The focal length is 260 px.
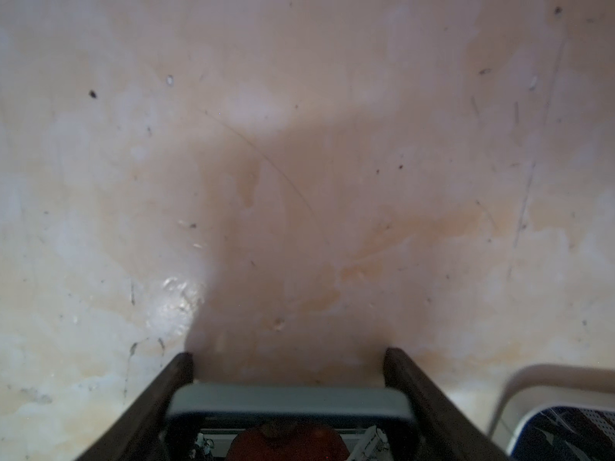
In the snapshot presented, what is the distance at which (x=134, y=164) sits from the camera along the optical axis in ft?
0.25

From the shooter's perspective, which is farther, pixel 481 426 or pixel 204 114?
pixel 481 426

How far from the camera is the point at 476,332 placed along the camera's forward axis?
0.10m

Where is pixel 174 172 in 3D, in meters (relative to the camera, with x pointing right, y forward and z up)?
(-0.042, 0.078, 0.017)

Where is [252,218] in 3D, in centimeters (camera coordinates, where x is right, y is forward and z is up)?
(-1.8, 8.3, 0.4)

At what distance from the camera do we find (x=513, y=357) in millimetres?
104

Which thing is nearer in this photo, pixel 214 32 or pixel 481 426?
pixel 214 32

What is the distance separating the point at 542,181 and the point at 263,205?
0.09 metres

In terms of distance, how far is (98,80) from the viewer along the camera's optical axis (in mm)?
70

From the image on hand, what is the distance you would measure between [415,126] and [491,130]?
2.3 cm

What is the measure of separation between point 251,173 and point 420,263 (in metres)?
0.06

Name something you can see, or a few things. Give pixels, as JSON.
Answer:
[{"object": "phone", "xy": [287, 402]}]

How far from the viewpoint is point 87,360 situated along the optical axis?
9.3 cm

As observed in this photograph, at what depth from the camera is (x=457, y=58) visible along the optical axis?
0.248ft

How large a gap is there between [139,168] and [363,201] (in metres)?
0.07

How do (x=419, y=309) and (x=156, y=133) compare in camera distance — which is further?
(x=419, y=309)

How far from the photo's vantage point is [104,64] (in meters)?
0.07

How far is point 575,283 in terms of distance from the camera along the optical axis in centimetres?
9.7
